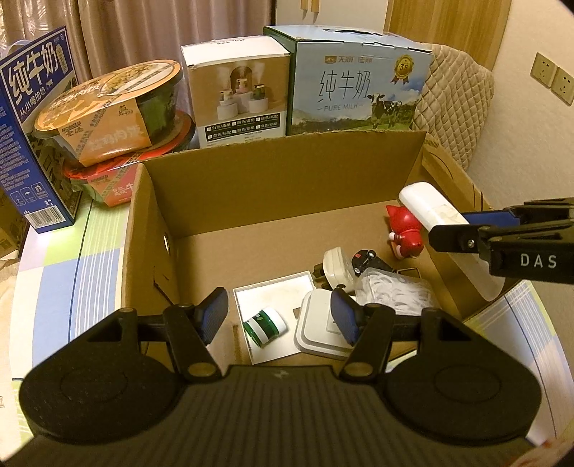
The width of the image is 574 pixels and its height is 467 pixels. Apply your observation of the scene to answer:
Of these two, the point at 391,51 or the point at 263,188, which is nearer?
the point at 263,188

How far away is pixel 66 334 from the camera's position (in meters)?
0.229

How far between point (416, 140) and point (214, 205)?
0.255m

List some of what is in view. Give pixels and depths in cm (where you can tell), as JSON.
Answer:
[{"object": "white square night light", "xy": [319, 331], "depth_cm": 24.4}, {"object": "white tray", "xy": [273, 291], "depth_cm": 28.7}, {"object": "milk carton case", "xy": [355, 86], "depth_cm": 35.2}, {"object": "white humidifier box", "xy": [237, 97], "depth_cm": 31.1}, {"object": "white plug", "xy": [335, 268], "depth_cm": 25.9}, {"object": "blue milk box", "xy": [29, 125]}]

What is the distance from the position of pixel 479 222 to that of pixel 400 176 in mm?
179

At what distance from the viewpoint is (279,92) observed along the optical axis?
1.073ft

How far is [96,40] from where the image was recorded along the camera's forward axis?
2.297 feet

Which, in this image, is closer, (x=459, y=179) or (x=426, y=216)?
(x=426, y=216)

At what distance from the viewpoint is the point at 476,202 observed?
0.227 metres

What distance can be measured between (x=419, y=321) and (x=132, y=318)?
0.106 m

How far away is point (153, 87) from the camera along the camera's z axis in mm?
234

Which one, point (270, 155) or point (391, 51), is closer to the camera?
point (270, 155)

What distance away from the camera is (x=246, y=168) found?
26.4 cm

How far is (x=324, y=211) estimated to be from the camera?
359 millimetres

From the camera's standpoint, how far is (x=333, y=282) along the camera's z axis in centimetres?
25.6

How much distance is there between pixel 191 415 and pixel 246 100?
1.130ft

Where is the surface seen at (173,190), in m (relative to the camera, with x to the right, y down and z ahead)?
(-0.110, -0.038, 0.259)

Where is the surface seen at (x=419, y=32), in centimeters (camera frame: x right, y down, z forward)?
(32.1, -45.3, 43.3)
